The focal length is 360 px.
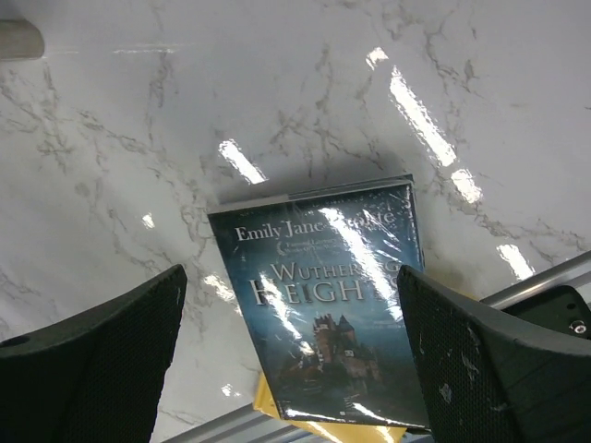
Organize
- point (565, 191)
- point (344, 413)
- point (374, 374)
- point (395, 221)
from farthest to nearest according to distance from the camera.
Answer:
point (344, 413), point (374, 374), point (565, 191), point (395, 221)

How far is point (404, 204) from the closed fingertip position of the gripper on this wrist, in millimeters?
112

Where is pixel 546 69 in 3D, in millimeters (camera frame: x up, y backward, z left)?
(96, -224, -158)

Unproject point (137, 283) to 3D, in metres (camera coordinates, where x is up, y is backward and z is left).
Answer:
(-0.059, -0.345, 0.150)

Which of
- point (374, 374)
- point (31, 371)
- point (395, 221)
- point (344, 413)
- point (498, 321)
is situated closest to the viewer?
point (31, 371)

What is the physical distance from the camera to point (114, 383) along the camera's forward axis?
9.0 cm

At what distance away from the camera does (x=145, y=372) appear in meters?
0.108

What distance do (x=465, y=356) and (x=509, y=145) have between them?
209 millimetres

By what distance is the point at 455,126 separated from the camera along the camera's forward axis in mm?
246

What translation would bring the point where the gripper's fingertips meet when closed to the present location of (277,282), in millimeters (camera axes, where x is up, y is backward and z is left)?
(-26, -131, 11)

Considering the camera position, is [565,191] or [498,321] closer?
[498,321]

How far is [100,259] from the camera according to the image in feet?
1.104

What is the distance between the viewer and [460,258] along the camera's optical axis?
0.291 m

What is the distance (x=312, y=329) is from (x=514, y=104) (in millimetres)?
215

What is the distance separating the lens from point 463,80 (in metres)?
0.232

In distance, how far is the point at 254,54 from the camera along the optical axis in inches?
9.46

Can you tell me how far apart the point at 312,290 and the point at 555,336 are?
20.2 cm

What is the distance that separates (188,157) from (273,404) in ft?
0.877

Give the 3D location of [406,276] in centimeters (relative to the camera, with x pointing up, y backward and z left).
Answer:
(-2.0, -13.6, -4.3)

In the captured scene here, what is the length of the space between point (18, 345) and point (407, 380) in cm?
27.8

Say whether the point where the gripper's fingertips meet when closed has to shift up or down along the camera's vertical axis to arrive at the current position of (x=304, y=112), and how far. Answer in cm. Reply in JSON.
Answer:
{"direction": "up", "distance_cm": 9.8}

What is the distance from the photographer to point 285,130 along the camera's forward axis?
261 mm

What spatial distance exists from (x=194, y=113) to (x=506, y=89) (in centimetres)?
21.3

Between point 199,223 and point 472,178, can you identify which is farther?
point 199,223

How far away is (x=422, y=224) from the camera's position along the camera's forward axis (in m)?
0.282

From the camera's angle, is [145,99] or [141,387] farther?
[145,99]

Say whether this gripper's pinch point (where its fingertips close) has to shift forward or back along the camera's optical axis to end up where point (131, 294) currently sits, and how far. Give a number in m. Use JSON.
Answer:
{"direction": "back", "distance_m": 0.038}
